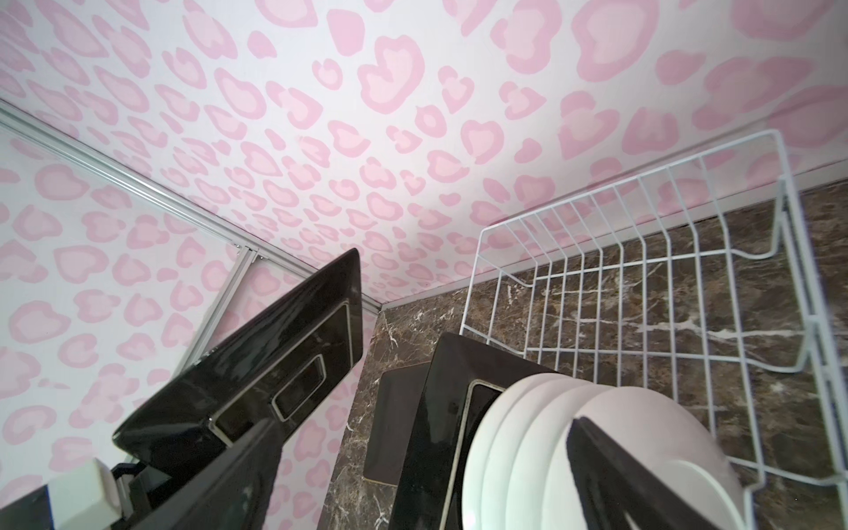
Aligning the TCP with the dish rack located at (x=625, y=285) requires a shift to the right.
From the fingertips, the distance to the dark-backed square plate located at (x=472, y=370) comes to 20.3 centimetres.
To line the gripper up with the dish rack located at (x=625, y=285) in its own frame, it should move 27.5 centimetres right and 11.4 centimetres down.
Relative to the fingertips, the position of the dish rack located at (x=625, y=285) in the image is higher.
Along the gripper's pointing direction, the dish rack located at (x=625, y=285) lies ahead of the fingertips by 28.9 centimetres.
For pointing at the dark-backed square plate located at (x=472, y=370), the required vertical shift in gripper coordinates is down.
